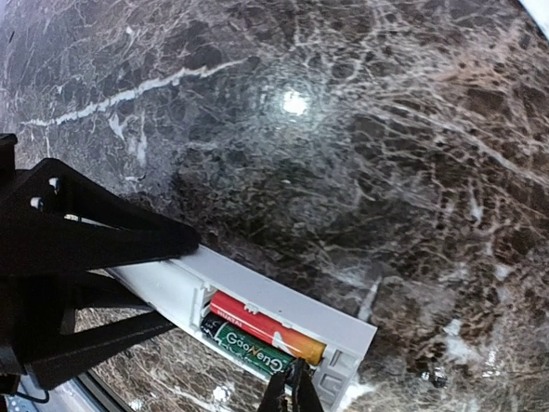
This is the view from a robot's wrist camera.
[request] Camera-to-red battery at (285,338) range (inches)?
[reply] around 3.8 inches
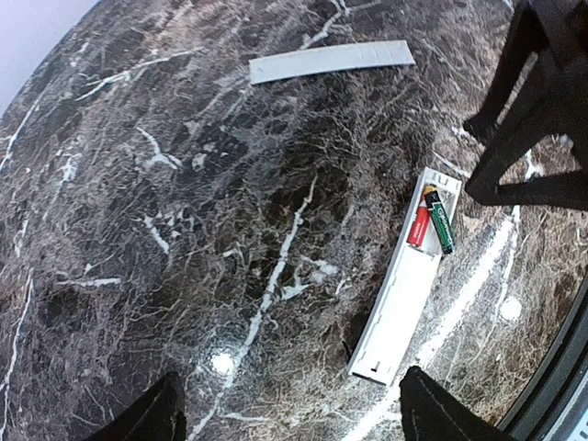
[request] Camera-to-dark green battery at (439,218) range (inches)?
[reply] around 7.4 inches
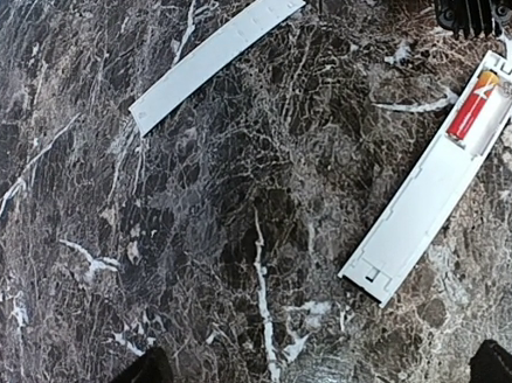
[request] Camera-to-red battery at (483,89) range (inches)?
[reply] around 8.0 inches
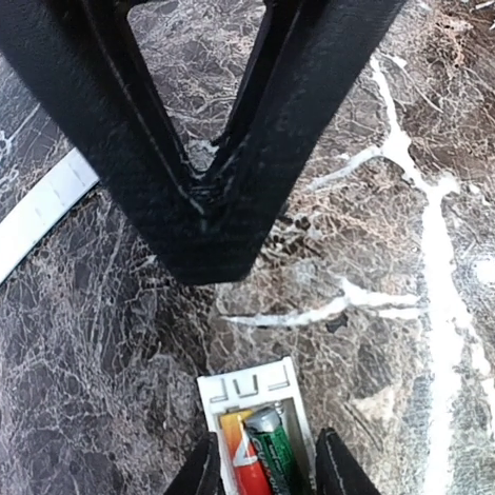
[request] Camera-to-red battery at (255,492) range (inches)?
[reply] around 3.5 inches
